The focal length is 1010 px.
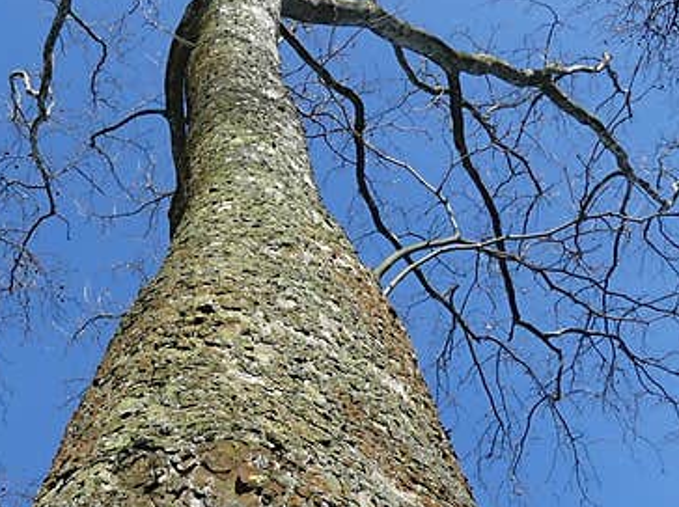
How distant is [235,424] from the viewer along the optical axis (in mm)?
1550

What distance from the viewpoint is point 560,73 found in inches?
231

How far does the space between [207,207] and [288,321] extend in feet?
2.11

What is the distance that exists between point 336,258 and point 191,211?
17.7 inches

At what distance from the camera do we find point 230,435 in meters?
1.52

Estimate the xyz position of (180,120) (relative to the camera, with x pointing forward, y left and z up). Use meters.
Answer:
(4.55, 0.72, 0.58)

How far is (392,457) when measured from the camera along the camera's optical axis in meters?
1.68

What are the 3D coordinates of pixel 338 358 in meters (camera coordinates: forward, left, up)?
(1.94, 0.00, -0.20)

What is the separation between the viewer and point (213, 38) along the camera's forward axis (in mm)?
3817

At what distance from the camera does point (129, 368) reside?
6.07 ft

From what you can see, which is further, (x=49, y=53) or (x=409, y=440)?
(x=49, y=53)

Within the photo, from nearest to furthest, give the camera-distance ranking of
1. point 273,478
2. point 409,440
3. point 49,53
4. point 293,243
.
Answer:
point 273,478, point 409,440, point 293,243, point 49,53

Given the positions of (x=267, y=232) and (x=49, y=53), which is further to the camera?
(x=49, y=53)

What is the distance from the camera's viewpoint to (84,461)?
1.58m

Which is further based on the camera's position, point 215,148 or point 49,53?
point 49,53

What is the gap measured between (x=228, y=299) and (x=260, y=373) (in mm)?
280

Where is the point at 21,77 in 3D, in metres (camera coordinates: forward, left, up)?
(6.11, 1.92, 1.06)

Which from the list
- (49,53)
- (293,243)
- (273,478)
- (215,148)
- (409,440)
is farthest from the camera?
(49,53)

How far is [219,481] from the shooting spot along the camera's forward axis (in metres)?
1.42

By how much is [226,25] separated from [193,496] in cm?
279

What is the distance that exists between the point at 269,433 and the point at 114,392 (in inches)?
15.4

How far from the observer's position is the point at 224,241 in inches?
90.0

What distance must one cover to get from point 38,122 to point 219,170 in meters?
3.92
